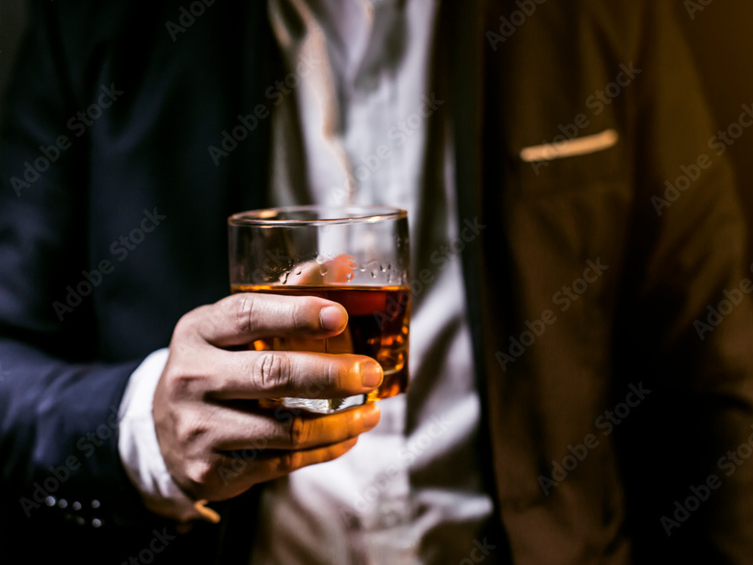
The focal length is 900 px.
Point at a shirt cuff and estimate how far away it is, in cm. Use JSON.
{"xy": [147, 447], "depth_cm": 46.1}
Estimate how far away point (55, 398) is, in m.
0.49
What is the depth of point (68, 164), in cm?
54.0
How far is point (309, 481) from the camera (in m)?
0.54
